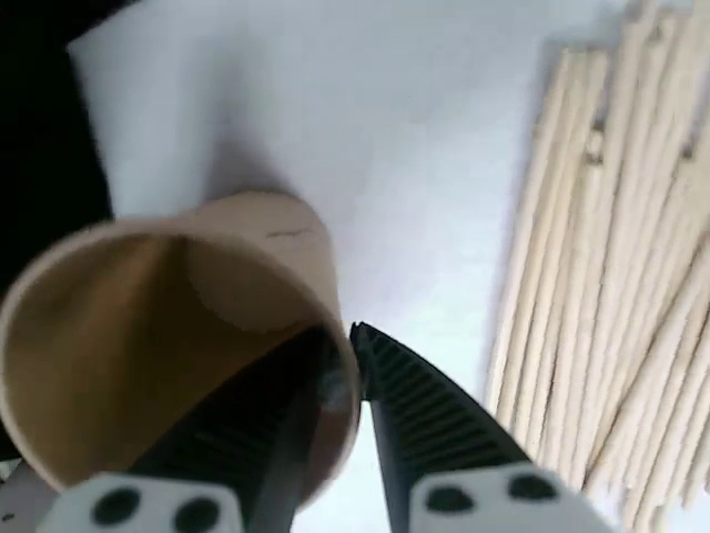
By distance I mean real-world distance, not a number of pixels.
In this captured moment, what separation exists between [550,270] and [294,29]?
0.390ft

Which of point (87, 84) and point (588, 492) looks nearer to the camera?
point (87, 84)

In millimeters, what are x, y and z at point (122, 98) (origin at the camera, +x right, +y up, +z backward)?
(-77, 54, -160)

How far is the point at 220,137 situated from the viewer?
16.5 centimetres

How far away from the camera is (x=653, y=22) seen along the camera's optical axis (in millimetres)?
154

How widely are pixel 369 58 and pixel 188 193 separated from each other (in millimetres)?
76

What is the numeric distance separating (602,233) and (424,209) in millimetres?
64

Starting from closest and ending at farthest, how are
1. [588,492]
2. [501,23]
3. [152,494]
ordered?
[152,494], [501,23], [588,492]

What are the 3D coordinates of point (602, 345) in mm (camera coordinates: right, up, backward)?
(91, -30, -192)

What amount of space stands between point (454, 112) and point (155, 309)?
0.116 meters

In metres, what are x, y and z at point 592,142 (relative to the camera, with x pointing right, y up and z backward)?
(0.075, 0.041, -0.166)

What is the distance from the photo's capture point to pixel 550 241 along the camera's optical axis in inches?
7.01

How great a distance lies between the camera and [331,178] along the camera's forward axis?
0.559ft

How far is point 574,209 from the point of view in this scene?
0.570ft

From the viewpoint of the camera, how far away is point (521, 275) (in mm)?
182

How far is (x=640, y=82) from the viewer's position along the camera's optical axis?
0.161 metres

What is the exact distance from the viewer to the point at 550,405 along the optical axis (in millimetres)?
203

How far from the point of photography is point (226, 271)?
0.176 metres

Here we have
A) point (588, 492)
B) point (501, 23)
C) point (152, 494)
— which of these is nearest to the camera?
point (152, 494)

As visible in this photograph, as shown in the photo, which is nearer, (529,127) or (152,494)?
(152,494)

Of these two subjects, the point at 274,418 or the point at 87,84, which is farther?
the point at 87,84

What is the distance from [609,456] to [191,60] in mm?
220

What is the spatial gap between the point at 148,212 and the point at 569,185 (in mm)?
145
